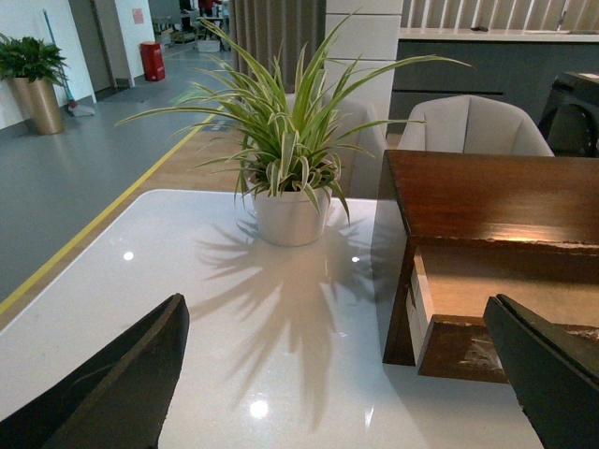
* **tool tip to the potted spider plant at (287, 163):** 40 centimeters.
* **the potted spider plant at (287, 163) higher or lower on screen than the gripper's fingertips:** Higher.
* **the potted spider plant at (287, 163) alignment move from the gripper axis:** Left: 2 centimeters, then down: 10 centimeters.
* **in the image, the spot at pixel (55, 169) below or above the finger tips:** Above.
